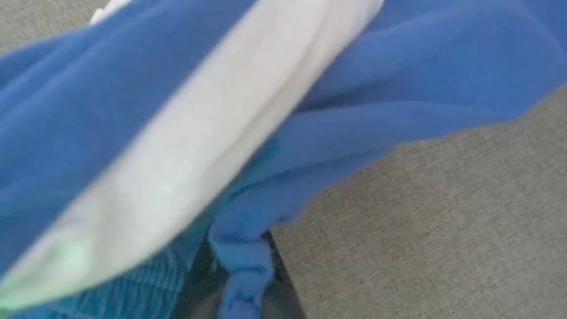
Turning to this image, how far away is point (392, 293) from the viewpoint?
0.131 metres

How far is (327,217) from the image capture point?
0.134 meters

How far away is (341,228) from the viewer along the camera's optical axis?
0.134 meters

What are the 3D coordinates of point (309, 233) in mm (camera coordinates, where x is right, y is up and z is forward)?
(9, -28, 131)

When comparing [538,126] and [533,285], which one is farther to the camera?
[538,126]

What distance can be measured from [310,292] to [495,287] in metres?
0.077

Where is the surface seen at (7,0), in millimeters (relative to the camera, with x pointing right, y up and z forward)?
(-115, 67, 143)

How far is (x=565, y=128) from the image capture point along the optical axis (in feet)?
0.568

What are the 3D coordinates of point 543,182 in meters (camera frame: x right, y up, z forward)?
(0.113, -0.010, 0.161)

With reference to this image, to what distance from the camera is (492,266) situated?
14.4 cm

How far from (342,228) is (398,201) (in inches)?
1.02

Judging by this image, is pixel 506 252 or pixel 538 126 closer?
pixel 506 252

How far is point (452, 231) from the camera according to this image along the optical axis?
14.4 cm

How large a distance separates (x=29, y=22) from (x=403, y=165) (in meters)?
0.163

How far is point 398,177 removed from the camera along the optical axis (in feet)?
0.479

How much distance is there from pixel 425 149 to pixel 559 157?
6.7cm

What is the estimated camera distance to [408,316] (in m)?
0.130

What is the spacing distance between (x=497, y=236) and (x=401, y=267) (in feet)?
0.149

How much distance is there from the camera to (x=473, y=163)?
6.12 inches

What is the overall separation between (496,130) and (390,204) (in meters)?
0.064
